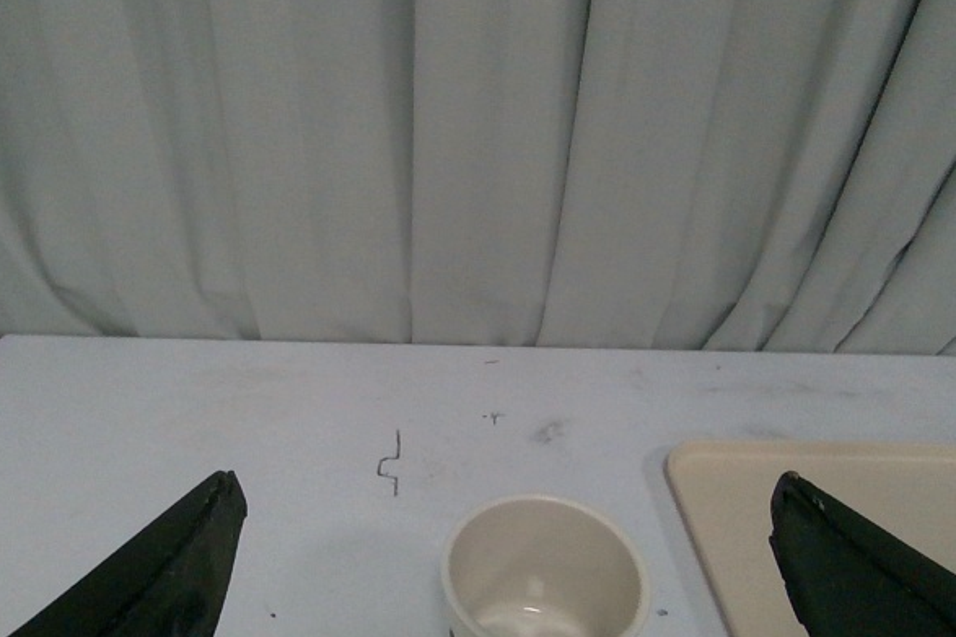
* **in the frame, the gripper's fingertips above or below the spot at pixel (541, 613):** above
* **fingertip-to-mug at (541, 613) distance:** 313 millimetres
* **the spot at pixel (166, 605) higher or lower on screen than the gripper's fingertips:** lower
